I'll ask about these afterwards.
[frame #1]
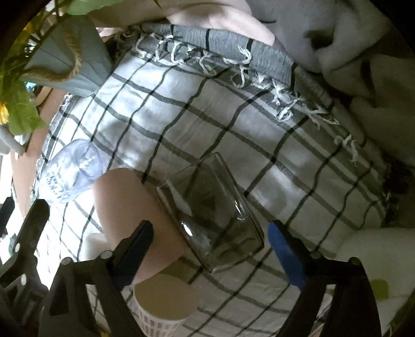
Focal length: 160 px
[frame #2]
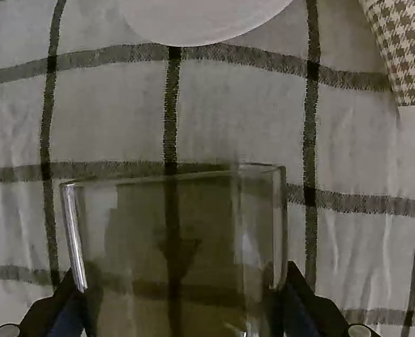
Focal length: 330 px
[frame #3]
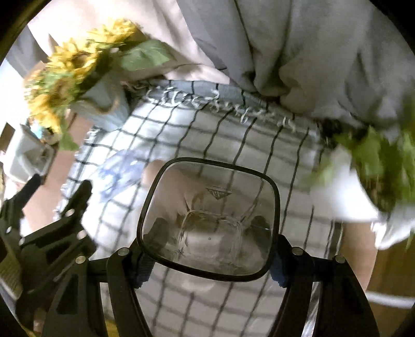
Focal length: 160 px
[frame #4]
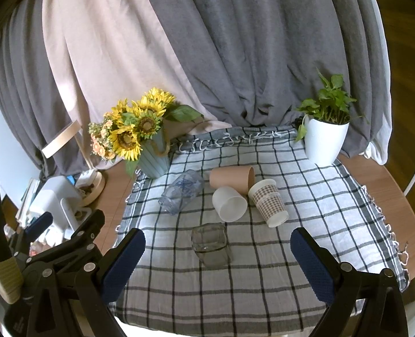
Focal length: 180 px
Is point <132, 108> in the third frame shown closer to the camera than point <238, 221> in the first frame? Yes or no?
No.
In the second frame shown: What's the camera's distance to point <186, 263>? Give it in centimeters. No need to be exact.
9
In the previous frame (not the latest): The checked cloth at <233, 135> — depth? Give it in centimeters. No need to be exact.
34
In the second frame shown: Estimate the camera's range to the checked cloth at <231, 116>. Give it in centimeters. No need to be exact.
13
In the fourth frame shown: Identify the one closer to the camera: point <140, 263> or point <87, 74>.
point <140, 263>
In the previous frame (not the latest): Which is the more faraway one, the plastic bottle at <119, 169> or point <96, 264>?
plastic bottle at <119, 169>
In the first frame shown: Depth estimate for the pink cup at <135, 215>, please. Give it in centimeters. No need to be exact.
12
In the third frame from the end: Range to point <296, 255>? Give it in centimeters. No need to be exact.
13
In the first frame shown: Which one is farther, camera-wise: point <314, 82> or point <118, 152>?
point <118, 152>
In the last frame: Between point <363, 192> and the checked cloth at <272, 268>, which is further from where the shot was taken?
point <363, 192>
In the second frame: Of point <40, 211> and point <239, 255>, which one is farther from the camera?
point <40, 211>
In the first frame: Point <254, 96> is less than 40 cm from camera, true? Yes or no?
Yes.
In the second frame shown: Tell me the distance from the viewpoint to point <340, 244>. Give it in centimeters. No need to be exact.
13
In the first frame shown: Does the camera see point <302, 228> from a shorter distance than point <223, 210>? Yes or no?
No.
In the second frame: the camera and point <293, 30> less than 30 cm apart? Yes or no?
Yes.
